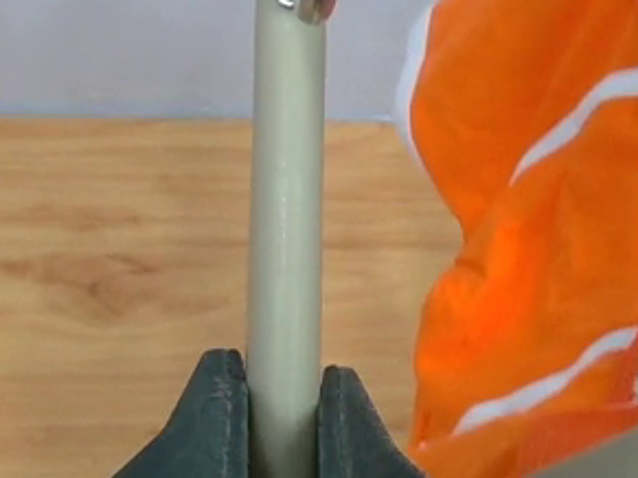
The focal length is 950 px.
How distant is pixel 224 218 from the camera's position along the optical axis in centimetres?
69.7

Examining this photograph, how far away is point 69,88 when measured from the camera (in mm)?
705

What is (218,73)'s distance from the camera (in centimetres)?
71.1

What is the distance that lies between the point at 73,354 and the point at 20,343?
0.116 feet

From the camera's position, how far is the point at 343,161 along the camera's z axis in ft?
2.446

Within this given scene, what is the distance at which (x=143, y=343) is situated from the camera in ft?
2.073

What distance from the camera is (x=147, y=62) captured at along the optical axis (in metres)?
0.691

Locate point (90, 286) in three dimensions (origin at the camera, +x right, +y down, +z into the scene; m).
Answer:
(-0.157, 0.033, 0.648)

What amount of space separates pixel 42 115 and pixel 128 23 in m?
0.116

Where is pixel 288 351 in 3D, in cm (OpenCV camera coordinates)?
(-0.4, 1.5, 12.2)

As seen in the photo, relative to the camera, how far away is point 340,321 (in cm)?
66.5

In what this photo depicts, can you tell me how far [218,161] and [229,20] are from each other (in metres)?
0.111

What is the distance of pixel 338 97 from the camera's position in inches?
29.68

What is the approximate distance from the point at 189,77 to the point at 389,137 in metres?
0.167

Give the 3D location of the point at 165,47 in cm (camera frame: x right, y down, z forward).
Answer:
(-11.1, -13.7, 68.2)

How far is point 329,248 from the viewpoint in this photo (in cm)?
69.7

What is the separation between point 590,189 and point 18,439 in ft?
1.421
